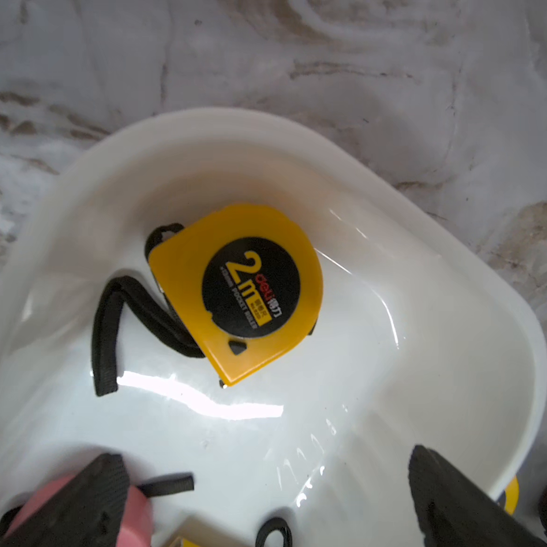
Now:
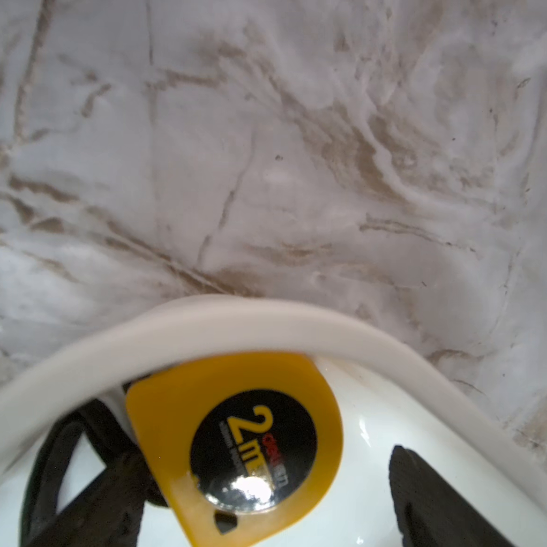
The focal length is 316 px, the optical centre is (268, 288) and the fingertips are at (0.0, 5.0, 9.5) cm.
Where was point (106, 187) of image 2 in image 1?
[58, 85]
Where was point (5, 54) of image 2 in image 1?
out of view
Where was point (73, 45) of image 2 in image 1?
out of view
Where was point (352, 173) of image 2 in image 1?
[270, 22]
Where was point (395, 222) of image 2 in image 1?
[324, 63]
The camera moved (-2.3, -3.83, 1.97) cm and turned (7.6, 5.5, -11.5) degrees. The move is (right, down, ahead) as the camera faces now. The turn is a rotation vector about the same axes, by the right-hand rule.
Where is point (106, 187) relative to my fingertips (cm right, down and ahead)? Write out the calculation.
In image 1: (58, 85)
Lens distortion: small
Corrected for the turn = (58, 85) rotated by (-7.6, -5.5, 11.5) degrees = (72, 91)
Shift in y = 91 - 187 = -96 px
Pixels from centre = 91 - 288 = -197 px
Depth = (focal length * move down - pixels from centre * move ahead) / shift = (316 * (-3.83) - (-197) * 1.97) / (-96) = (-1210.28 - (-388.09)) / (-96) = -822.19 / (-96) = 8.6 cm
Right of the camera = (x - centre x) * depth / focal length = (106 - 268) * 8.6 / 316 = -4.4 cm
Down from the camera = (y - centre y) * depth / focal length = (187 - 288) * 8.6 / 316 = -2.7 cm
Offset = (right, down, depth) - fingertips = (-4.4, -2.7, 8.6) - (0.0, 5.0, 9.5) = (-4.4, -7.7, -0.9) cm
Would the fingertips close on that exact spot? no
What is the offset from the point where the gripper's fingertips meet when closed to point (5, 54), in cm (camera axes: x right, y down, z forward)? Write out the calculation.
In image 1: out of view, so can't triangulate
Estimated depth ≈ 8.0 cm
Right of the camera ≈ -6.7 cm
Down from the camera ≈ -5.6 cm
Offset = (right, down, depth) - fingertips = (-6.7, -5.6, 8.0) - (0.0, 5.0, 9.5) = (-6.7, -10.6, -1.5) cm
Would the fingertips close on that exact spot? no
